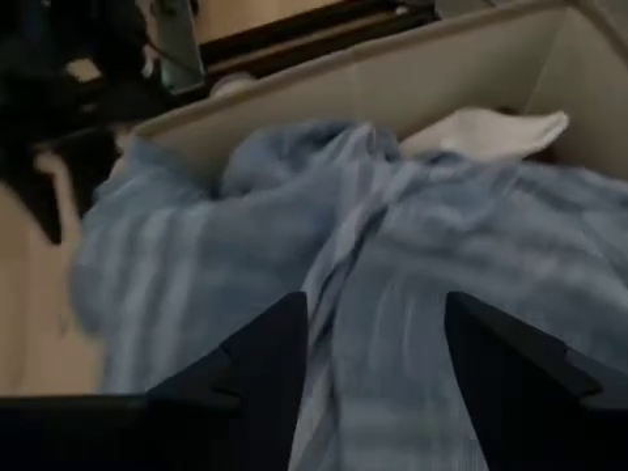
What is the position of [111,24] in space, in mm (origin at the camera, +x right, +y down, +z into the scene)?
(-197, -207, 422)

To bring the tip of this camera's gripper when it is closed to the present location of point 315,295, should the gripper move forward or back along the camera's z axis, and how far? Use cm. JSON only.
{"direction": "forward", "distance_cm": 9.0}

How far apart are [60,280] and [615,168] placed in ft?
1.70

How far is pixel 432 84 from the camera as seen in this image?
10.78 inches

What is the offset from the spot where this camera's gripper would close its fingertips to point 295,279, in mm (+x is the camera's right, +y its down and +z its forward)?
(-26, 3, 107)

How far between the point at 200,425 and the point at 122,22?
1.590ft

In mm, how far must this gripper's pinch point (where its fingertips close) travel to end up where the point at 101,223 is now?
175

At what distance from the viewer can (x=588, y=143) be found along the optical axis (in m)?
0.28

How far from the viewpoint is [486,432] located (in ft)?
0.27

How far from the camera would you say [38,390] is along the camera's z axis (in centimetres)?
41.9

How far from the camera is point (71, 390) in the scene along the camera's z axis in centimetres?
41.3

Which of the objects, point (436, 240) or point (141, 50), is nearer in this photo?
point (436, 240)

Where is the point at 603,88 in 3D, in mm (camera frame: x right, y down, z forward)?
(180, -91, 252)

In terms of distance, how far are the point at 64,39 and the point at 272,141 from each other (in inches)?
9.92

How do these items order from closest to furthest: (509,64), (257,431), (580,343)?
1. (257,431)
2. (580,343)
3. (509,64)

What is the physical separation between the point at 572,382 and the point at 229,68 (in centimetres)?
54.7

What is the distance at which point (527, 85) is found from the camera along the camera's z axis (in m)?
0.29

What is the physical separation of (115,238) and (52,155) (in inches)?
7.65

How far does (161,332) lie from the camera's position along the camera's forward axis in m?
0.20

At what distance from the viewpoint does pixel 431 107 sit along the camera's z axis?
291mm

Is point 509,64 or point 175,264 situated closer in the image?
point 175,264

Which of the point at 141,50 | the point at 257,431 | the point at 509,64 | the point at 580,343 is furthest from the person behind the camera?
the point at 141,50

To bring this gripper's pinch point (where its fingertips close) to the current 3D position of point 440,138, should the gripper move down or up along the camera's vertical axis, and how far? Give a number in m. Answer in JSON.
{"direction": "up", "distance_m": 0.087}

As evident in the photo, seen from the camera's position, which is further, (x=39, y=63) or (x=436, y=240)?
(x=39, y=63)

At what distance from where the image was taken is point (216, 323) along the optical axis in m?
0.21

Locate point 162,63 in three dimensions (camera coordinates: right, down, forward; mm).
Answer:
(-187, -214, 535)

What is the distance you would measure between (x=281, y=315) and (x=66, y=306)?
44.6cm
